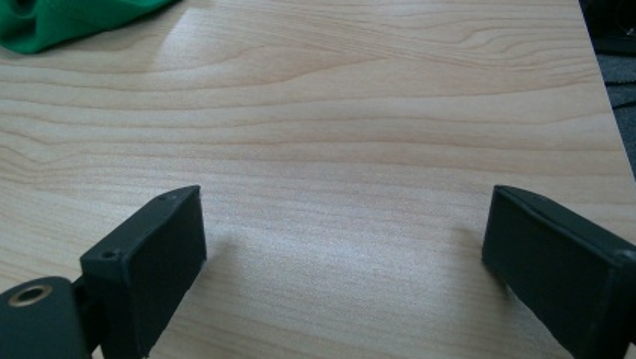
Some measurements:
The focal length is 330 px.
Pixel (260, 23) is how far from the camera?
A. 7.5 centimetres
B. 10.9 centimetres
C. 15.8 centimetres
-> C
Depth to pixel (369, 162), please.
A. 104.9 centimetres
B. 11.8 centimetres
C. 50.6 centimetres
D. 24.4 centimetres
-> B
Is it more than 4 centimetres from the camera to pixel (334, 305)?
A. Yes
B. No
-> A
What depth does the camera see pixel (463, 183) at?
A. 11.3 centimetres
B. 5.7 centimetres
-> A
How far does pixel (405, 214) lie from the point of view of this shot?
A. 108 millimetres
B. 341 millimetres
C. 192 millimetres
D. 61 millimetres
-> A
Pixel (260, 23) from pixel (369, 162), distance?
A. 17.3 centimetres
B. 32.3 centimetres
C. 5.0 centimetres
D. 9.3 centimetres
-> D
